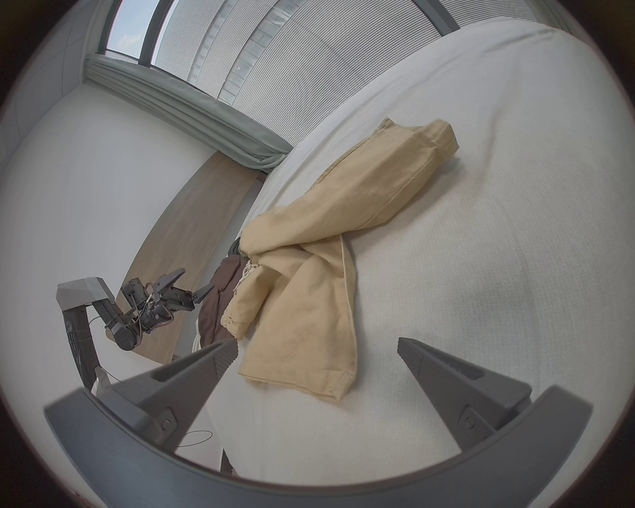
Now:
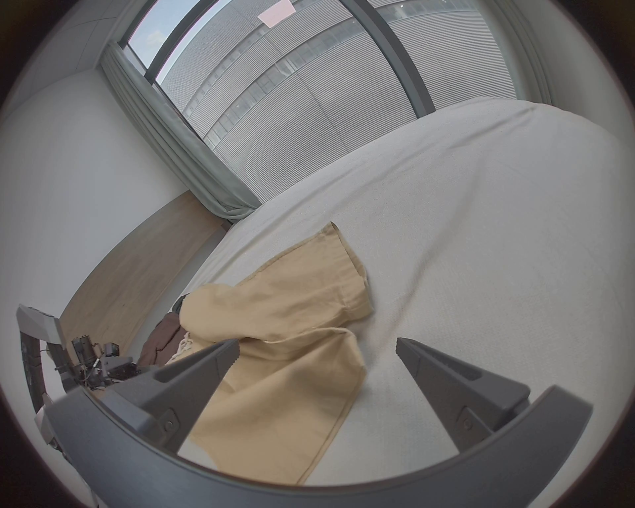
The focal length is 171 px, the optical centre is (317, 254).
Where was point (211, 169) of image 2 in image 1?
[235, 124]
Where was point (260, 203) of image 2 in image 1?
[292, 146]
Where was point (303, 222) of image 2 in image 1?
[352, 133]
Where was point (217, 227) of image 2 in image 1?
[253, 180]
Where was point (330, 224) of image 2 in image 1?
[387, 119]
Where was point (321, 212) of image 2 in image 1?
[369, 120]
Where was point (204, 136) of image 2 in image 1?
[217, 96]
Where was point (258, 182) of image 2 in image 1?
[285, 126]
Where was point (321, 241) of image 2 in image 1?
[381, 134]
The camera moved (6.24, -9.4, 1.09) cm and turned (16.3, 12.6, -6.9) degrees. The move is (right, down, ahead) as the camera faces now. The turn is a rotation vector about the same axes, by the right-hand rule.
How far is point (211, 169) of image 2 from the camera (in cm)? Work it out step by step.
Same point in image 1: (235, 124)
Lens distortion: too large to triangulate
Depth by eye: about 100.5 cm
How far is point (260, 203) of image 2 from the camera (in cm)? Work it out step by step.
Same point in image 1: (292, 146)
Lens distortion: too large to triangulate
Depth by eye: about 127.2 cm
